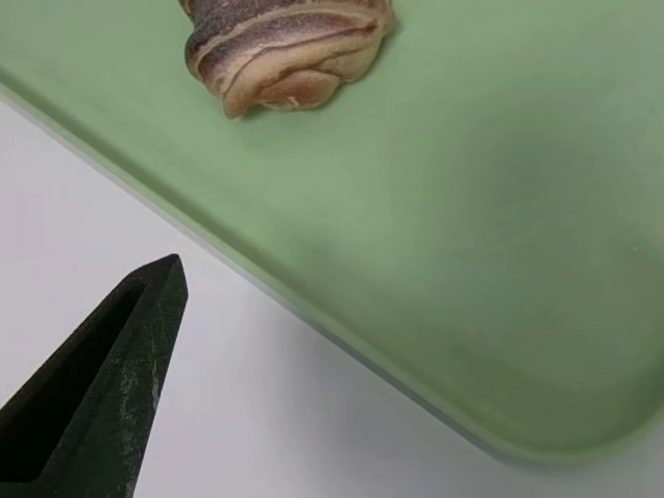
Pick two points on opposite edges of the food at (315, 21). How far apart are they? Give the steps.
Real span ≈ 6.1 cm
Endpoints: (194, 21), (393, 21)
Span in the image = 393 − 194 = 199 px
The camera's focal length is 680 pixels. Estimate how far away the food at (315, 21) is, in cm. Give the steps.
Distance from the camera = focal length × real span ÷ span in the image = 680 × 6.1 ÷ 199 = 20.8 cm
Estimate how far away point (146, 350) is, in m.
0.101
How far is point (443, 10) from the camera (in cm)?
22.7
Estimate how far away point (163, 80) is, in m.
0.247
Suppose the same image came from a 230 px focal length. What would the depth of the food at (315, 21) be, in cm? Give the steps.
Distance from the camera = focal length × real span ÷ span in the image = 230 × 6.1 ÷ 199 = 7.1 cm
